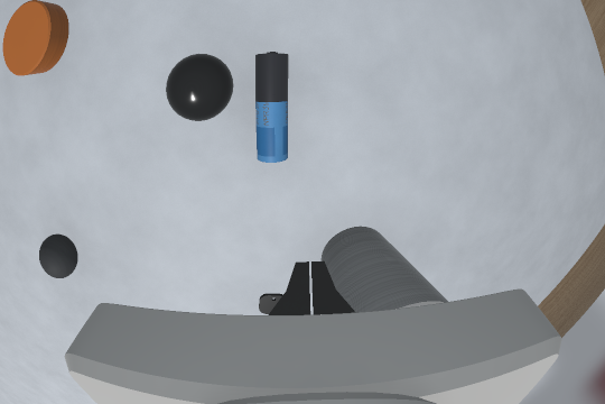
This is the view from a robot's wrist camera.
Distance from the jaw tips to the key along the approach axis? (Unit: centimetres) Just the number.
9.5

How much more must the gripper move forward for its fingers to be level with the cylinder? (Unit: centimetres) Just the number.
4.5

What lateral offset separates the ball at [58, 256] from the gripper's fingertips? (Unit: centimetres)
left 21.0

To center the gripper on the key, go left or right?
left

